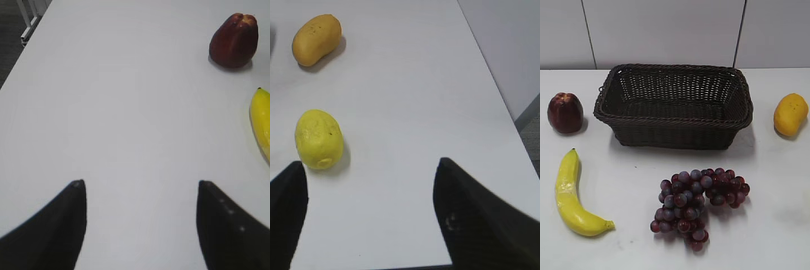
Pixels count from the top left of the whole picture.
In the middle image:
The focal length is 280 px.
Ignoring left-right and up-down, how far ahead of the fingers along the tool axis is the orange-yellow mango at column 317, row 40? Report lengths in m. approx. 0.383 meters
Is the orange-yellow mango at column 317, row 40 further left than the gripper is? yes
